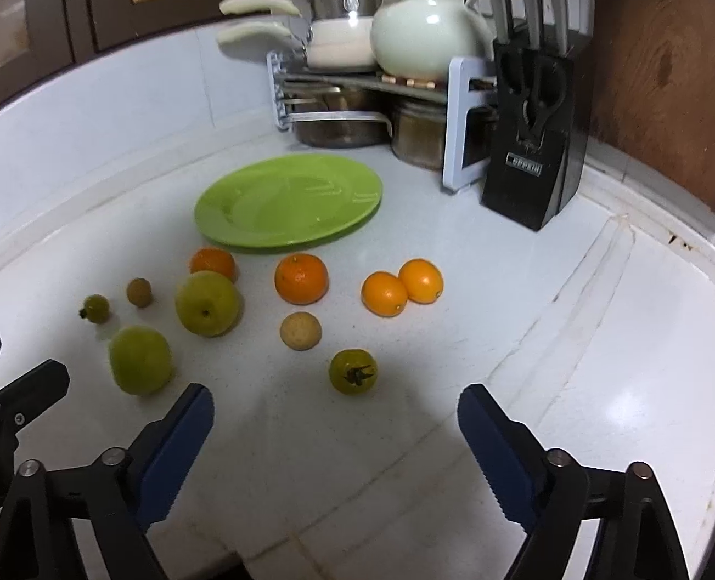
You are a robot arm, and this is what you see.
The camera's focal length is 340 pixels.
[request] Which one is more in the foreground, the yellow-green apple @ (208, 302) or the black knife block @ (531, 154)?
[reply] the yellow-green apple
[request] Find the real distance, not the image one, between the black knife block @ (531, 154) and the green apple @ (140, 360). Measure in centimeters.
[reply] about 39.2 cm
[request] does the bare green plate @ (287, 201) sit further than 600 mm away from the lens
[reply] no
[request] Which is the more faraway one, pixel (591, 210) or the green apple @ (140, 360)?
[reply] pixel (591, 210)
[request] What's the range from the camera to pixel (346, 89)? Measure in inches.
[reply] about 17.2 in
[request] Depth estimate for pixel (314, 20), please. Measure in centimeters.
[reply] about 41.3 cm
